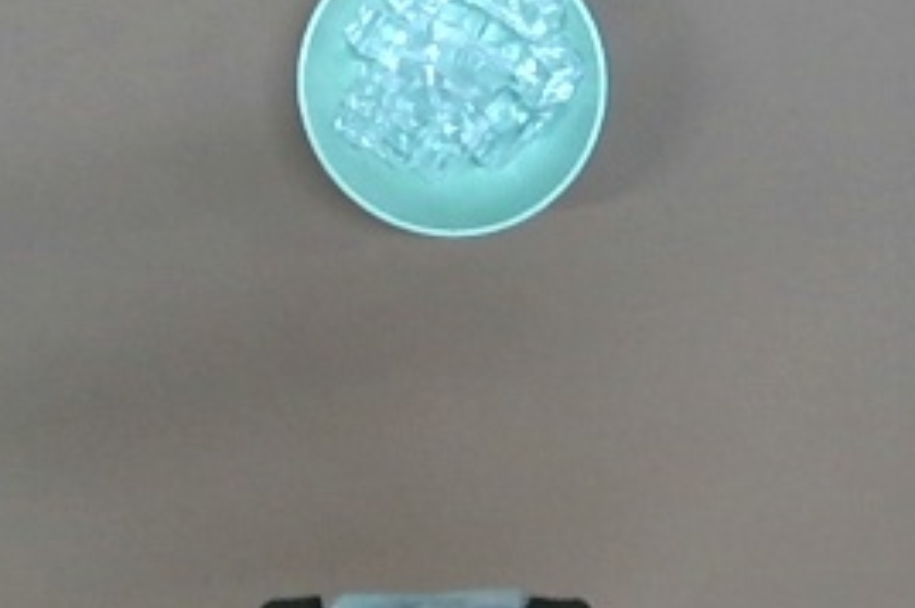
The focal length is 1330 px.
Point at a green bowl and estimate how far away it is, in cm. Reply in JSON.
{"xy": [483, 199], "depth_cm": 59.3}
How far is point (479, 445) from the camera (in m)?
0.659
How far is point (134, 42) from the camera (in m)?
0.625
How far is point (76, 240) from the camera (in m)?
0.645
